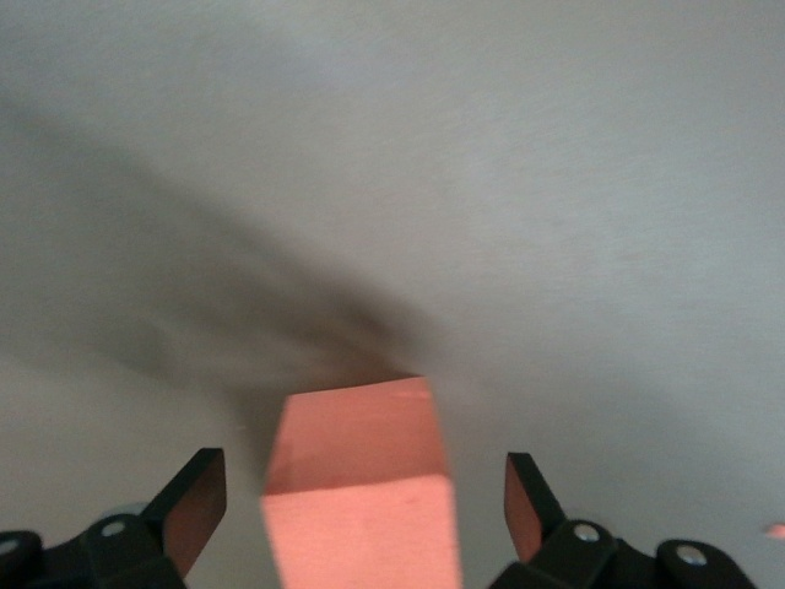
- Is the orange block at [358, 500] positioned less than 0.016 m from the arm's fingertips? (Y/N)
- N.
